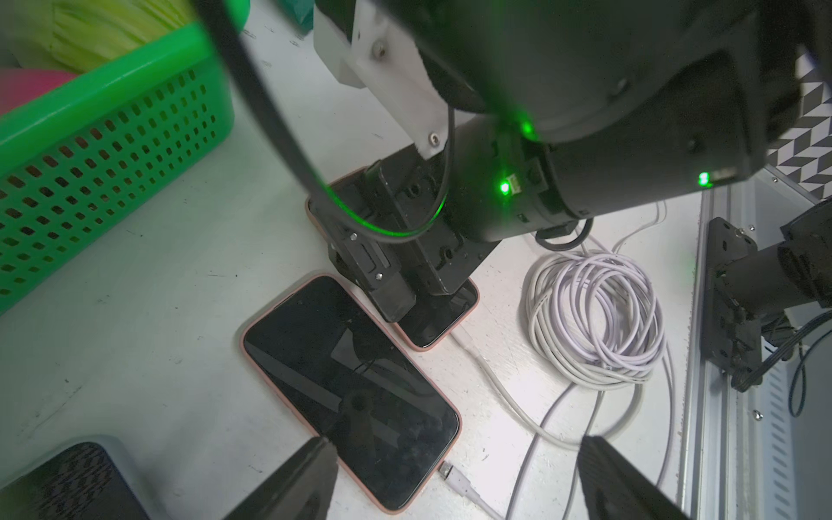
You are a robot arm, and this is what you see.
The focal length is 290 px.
**I'd like the real length of the phone located at (351, 385), please. A rough figure will do. Answer in a sentence.**
I'd say 15 centimetres.

**Measure how far the phone located at (351, 385) and the perforated green plastic basket located at (96, 145) are from each other. A rough figure will do. Tell me briefly.**
Estimated: 19 centimetres.

**How far does the camera sit from the phone located at (351, 385)? A rough figure will do. Answer in a sentence.**
That's 20 centimetres.

